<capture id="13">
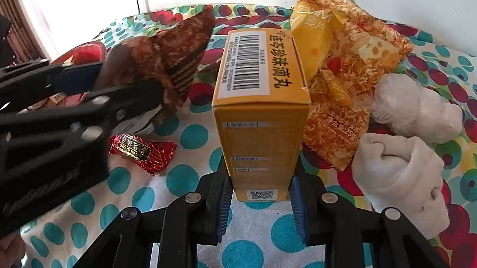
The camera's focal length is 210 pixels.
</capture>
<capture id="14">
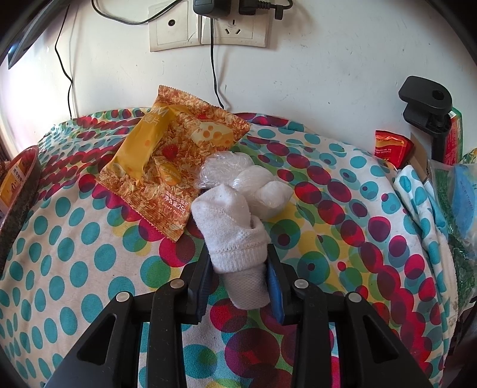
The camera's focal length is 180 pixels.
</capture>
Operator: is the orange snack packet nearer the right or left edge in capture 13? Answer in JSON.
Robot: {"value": "right"}
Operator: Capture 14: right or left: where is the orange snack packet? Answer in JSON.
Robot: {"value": "left"}
